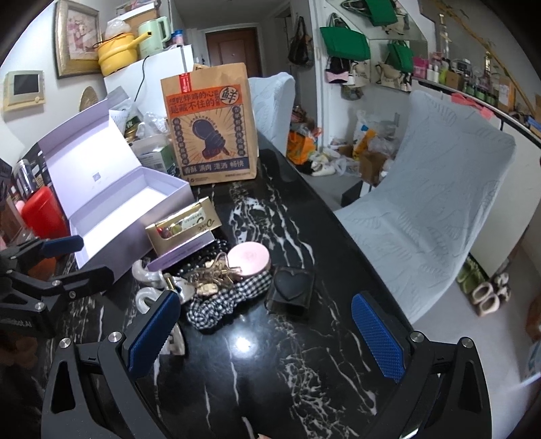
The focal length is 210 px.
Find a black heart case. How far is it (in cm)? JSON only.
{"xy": [291, 287], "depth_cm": 19.0}
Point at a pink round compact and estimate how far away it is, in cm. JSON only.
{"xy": [250, 255], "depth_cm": 23.9}
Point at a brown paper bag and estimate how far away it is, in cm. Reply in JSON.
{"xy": [207, 102], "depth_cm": 30.4}
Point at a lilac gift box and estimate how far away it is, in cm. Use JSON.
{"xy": [110, 197], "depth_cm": 37.5}
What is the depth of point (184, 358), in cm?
17.2
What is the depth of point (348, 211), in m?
0.721
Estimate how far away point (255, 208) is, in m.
0.340
